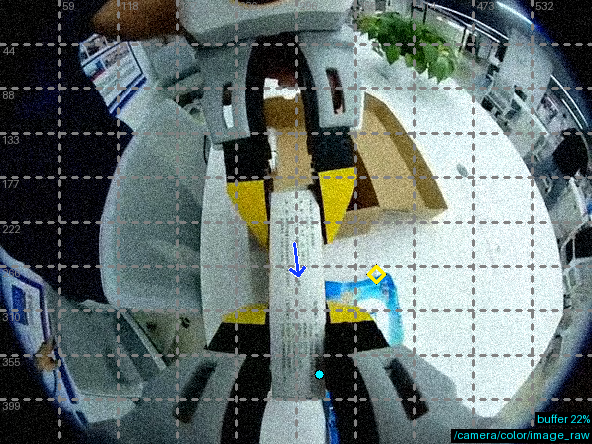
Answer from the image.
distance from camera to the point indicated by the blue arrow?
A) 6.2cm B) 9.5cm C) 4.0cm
B)
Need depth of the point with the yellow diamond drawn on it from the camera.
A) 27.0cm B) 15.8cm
A)
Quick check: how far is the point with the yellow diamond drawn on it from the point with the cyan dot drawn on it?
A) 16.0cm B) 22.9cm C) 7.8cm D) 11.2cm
B)
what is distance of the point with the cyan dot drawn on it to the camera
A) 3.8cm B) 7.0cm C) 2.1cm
B)
